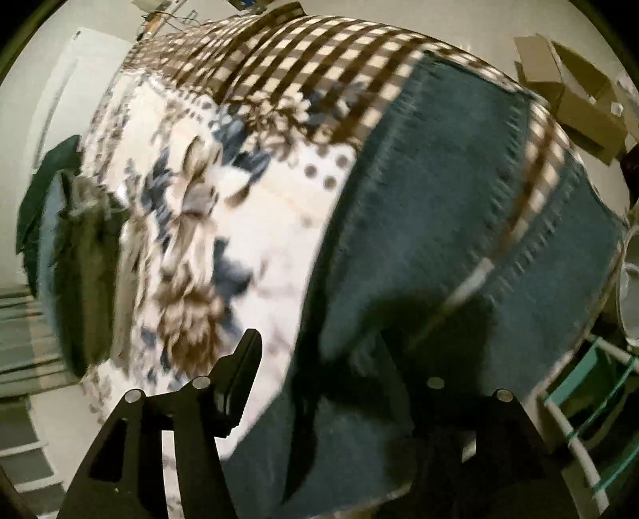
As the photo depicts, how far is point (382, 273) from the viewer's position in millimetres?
131

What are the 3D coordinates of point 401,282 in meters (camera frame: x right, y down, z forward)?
(0.045, 0.007, 0.126)

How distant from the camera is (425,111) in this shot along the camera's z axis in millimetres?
111

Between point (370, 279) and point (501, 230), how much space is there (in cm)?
7.8

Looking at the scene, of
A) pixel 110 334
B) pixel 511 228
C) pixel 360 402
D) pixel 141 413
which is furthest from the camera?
pixel 110 334

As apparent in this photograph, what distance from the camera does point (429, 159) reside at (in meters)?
0.11

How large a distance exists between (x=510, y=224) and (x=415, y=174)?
0.06 meters

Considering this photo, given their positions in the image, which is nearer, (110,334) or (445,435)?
(445,435)

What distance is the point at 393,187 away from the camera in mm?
125

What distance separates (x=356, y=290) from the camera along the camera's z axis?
141 millimetres

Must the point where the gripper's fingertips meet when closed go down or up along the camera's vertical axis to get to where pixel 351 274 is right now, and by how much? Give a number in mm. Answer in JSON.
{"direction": "up", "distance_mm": 34}

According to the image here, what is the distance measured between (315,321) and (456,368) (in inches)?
3.66

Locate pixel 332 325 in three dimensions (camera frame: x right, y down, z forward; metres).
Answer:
(0.010, 0.035, 0.151)

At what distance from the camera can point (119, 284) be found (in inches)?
12.51

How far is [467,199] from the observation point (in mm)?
104

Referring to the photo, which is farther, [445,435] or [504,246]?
[504,246]

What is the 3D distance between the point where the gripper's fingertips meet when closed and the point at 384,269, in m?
0.05

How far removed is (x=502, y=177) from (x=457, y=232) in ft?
0.13

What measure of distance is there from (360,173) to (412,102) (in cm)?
5.9

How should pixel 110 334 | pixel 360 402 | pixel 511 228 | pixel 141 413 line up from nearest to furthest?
1. pixel 141 413
2. pixel 511 228
3. pixel 360 402
4. pixel 110 334

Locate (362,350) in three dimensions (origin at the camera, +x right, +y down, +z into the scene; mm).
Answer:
(27, 48, 138)

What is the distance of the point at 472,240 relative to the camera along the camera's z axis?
105 mm

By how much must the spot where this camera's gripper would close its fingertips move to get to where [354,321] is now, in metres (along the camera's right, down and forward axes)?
(0.021, -0.006, 0.011)

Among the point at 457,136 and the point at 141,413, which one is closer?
the point at 141,413

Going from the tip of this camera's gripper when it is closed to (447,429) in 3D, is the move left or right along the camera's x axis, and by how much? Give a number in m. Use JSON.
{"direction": "right", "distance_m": 0.037}

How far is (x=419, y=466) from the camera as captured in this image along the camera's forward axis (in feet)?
0.14

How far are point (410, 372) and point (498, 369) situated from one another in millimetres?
67
